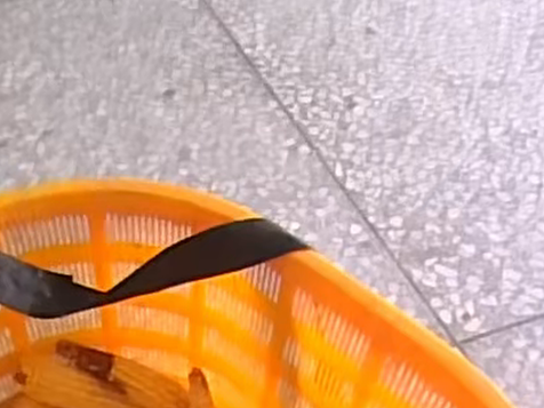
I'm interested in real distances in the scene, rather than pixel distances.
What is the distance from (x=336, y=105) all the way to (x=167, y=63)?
330 millimetres

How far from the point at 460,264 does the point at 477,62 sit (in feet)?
1.808

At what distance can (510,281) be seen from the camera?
1244mm

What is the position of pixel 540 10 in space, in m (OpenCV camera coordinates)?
(0.547, -0.395, 1.839)

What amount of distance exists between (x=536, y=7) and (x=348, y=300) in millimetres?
1275

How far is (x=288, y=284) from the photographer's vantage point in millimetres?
813

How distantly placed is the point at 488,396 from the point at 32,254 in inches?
17.88

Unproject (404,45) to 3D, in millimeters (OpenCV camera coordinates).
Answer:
(251, -304, 1697)

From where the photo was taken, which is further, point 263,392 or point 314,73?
point 314,73

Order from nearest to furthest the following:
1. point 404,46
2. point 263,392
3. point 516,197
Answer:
point 263,392, point 516,197, point 404,46

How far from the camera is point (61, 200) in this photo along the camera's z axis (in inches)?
33.89

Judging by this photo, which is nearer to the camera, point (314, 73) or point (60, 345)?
point (60, 345)

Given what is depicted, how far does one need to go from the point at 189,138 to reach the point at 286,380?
0.646m

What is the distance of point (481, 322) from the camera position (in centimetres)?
118.1

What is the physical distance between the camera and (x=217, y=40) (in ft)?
5.487

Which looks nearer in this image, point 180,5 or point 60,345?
point 60,345

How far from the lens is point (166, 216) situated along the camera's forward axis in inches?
34.73

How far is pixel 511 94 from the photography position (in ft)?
5.212

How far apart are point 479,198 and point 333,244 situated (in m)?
0.257

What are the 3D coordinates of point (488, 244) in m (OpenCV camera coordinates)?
(0.314, 0.058, 1.292)

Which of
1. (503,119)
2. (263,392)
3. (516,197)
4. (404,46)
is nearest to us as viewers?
(263,392)

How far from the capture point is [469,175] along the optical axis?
1.408 meters

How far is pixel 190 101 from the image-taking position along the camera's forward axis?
1.517 m
